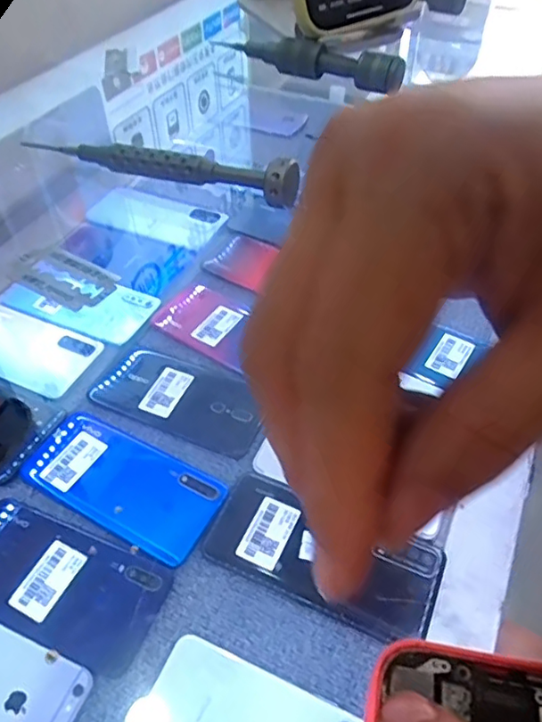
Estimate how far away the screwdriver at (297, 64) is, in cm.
29.0
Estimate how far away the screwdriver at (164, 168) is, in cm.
22.6
